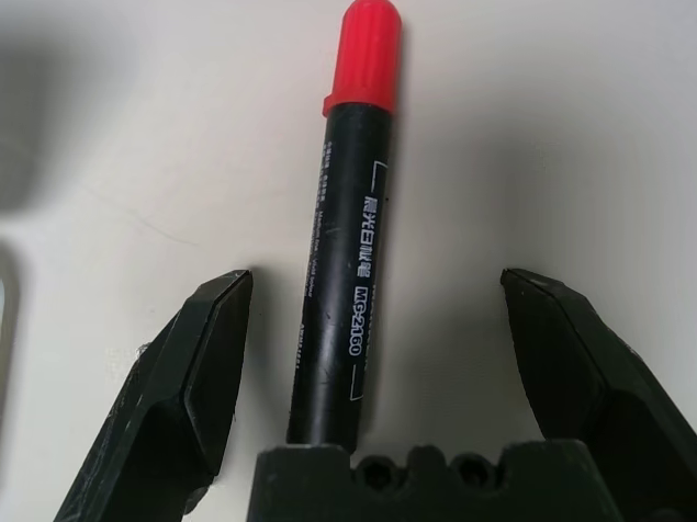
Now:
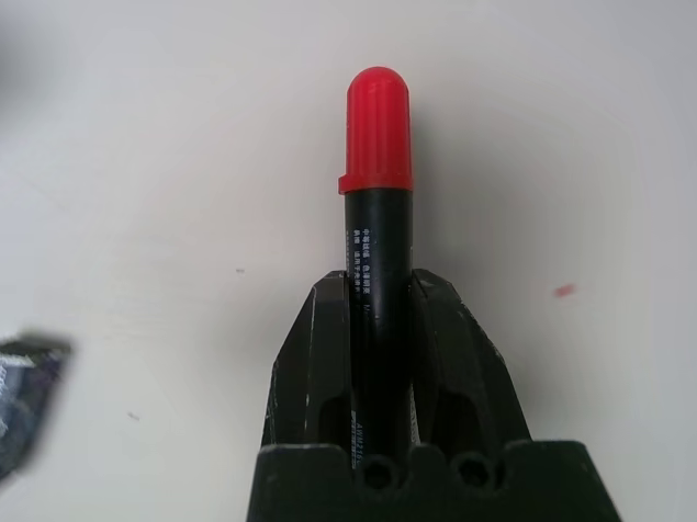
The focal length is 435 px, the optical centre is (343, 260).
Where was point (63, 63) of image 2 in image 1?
[112, 17]
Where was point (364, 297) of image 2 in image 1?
moved
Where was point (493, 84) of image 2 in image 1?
out of view
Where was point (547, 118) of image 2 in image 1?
out of view
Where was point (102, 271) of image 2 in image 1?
[212, 228]
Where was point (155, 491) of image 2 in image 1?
hidden
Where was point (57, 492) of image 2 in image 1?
[233, 485]
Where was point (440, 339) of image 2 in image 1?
on the gripper
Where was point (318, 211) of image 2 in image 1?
[435, 90]
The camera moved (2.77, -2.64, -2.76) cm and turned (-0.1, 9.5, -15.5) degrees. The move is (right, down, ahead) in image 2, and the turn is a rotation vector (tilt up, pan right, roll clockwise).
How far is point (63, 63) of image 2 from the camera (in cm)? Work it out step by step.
Same point in image 1: (112, 17)
Lens distortion: small
Without the rotation = (112, 17) rotated by (0.1, -9.5, 15.5) degrees = (95, -76)
Disparity in y = -76 - 63 = -139 px
Pixels from centre = -76 - 260 = -336 px
Depth = (focal length · move down - pixels from centre · move ahead) / disparity = (435 · (-2.64) - (-336) · (-2.76)) / (-139) = (-1148.4 - 927.36) / (-139) = -2075.76 / (-139) = 14.9 cm
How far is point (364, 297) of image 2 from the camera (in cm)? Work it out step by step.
Same point in image 1: it moved, so can't triangulate
Depth by eye ≈ 11.3 cm
